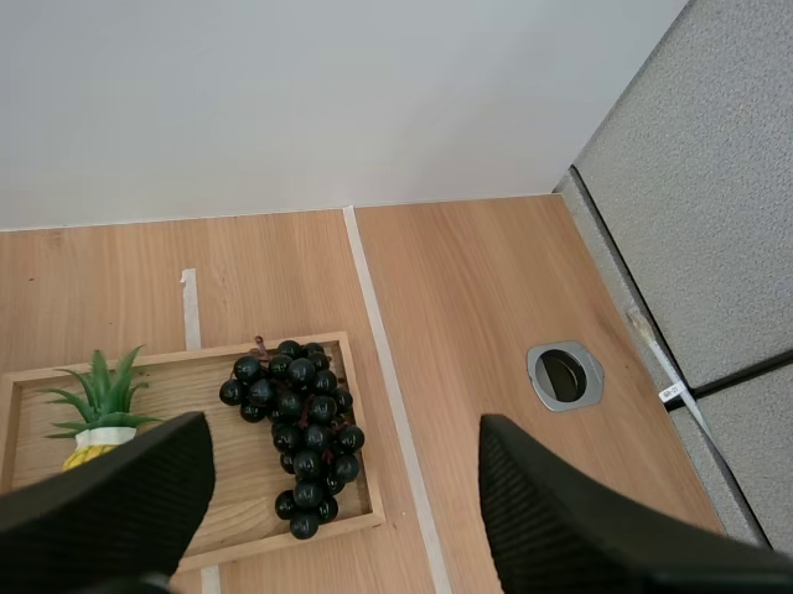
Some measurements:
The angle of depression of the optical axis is 59°.
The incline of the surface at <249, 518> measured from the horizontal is 1°.
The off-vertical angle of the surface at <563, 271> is 90°.
